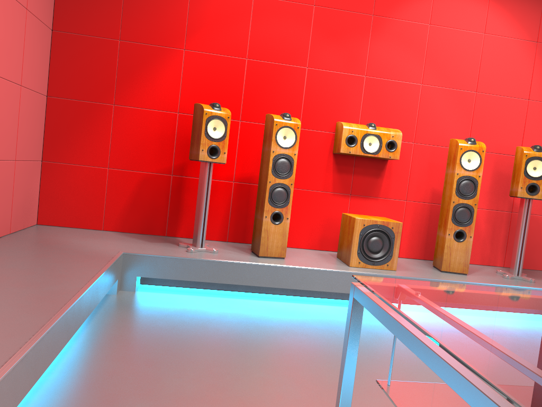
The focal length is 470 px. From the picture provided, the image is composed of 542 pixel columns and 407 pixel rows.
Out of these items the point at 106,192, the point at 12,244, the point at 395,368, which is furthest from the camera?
the point at 106,192

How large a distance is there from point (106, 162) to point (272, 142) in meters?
1.39

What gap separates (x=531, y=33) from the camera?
13.4 ft

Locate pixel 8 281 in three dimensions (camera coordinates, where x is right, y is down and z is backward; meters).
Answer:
(-1.19, 0.35, -2.12)

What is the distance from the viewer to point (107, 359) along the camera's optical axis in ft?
6.59

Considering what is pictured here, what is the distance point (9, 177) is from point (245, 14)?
2138mm

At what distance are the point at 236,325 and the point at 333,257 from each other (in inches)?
52.1

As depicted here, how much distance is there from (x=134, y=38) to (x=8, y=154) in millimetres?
1313

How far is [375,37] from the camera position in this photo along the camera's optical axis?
391 cm

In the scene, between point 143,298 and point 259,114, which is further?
point 259,114

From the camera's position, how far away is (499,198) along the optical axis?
418 cm

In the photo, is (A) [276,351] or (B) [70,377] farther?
(A) [276,351]

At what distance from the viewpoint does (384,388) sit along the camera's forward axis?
925 mm

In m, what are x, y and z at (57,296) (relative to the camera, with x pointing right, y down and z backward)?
(-0.90, 0.39, -1.99)

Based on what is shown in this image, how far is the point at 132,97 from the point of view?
3700mm

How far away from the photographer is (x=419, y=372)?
2255 mm

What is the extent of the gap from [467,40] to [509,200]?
145cm

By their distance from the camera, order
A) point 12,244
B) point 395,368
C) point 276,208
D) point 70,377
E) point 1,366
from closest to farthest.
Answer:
point 1,366
point 70,377
point 395,368
point 12,244
point 276,208

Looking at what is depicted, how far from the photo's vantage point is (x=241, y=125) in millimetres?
3829

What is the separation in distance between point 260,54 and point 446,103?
1.65m

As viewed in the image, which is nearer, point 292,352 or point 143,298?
point 292,352

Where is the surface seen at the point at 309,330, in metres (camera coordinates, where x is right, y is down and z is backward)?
(0.22, 0.72, -2.67)

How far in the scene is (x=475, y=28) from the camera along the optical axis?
4.01m
